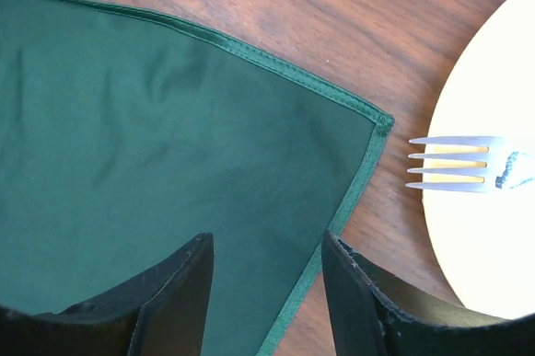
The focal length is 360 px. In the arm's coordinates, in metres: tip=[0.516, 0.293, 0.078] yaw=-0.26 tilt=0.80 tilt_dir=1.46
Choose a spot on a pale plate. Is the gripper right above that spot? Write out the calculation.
Pale plate: at (494, 242)
Going straight down, the gripper lands at: (282, 220)
Error right in the picture ~ 0.107 m
Error up in the picture ~ -0.006 m
Picture right, in the arm's axes = (cos(yaw), sin(yaw)) = (cos(-0.26), sin(-0.26)) = (0.966, -0.257)
Picture up, in the arm's axes = (-sin(yaw), cos(yaw)) = (0.257, 0.966)
Move = error right * picture right + error up * picture up = 0.107 * (0.966, -0.257) + (-0.006) * (0.257, 0.966) = (0.102, -0.033) m
Target = tip + move = (0.516, 0.293) + (0.102, -0.033) = (0.618, 0.260) m
Distance to move = sqrt(0.102**2 + (-0.033)**2) = 0.107 m
Lined up (within 0.02 m)? 0.107 >= 0.02, so no
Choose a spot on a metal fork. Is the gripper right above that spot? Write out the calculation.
Metal fork: at (511, 166)
Going straight down, the gripper lands at: (282, 220)
Error right in the picture ~ 0.108 m
Error up in the picture ~ 0.032 m
Picture right, in the arm's axes = (cos(yaw), sin(yaw)) = (cos(-0.26), sin(-0.26)) = (0.966, -0.257)
Picture up, in the arm's axes = (-sin(yaw), cos(yaw)) = (0.257, 0.966)
Move = error right * picture right + error up * picture up = 0.108 * (0.966, -0.257) + 0.032 * (0.257, 0.966) = (0.113, 0.003) m
Target = tip + move = (0.516, 0.293) + (0.113, 0.003) = (0.629, 0.296) m
Distance to move = sqrt(0.113**2 + 0.003**2) = 0.113 m
Lined up (within 0.02 m)? 0.113 >= 0.02, so no
